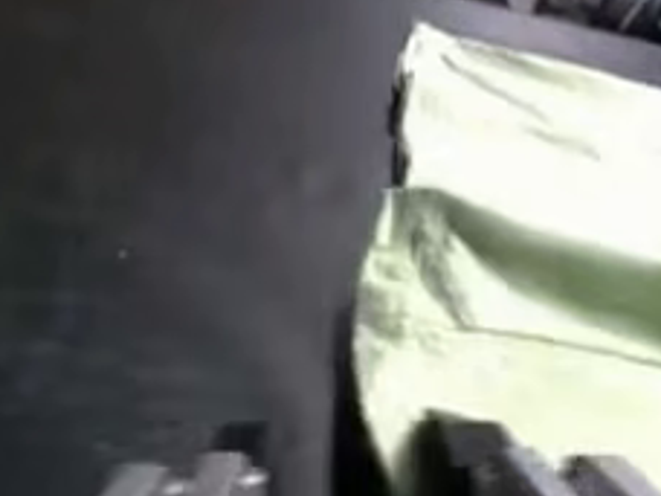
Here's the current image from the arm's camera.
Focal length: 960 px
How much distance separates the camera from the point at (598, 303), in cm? around 28.9 centimetres
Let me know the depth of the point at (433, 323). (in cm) around 27.7 centimetres
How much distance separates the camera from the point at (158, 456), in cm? around 21.8 centimetres
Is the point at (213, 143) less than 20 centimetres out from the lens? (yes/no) no
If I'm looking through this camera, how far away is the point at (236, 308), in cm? around 27.2 centimetres
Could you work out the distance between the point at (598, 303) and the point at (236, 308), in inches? around 4.3 inches
